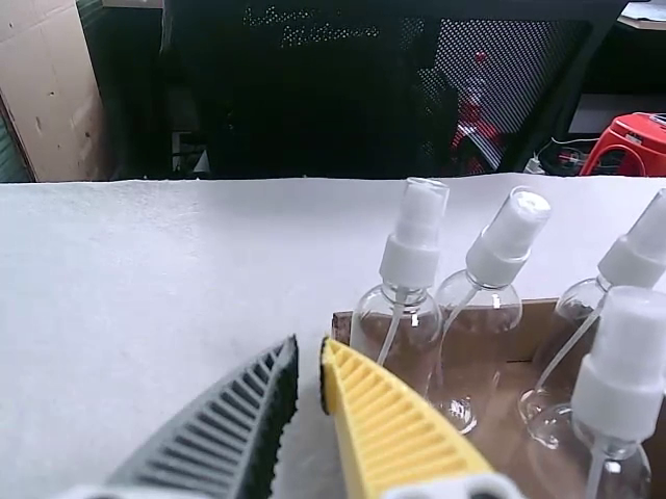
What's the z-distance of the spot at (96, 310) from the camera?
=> 35 centimetres
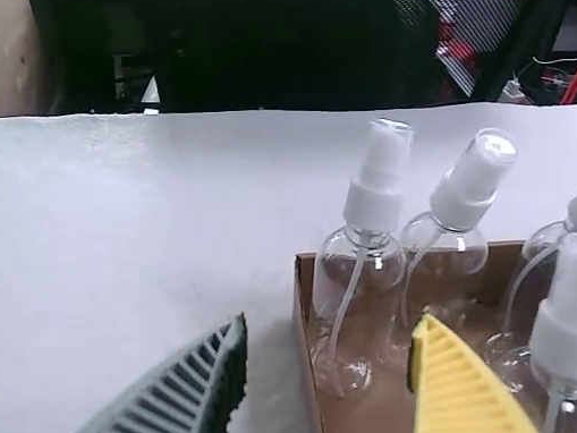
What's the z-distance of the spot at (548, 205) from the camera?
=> 42 centimetres
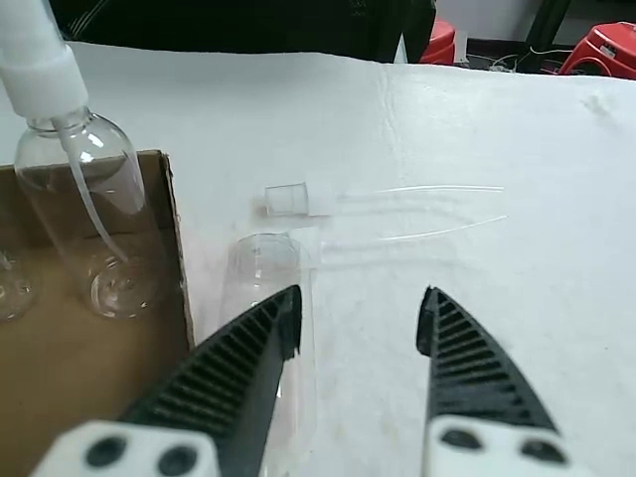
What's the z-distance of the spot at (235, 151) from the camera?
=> 32 centimetres
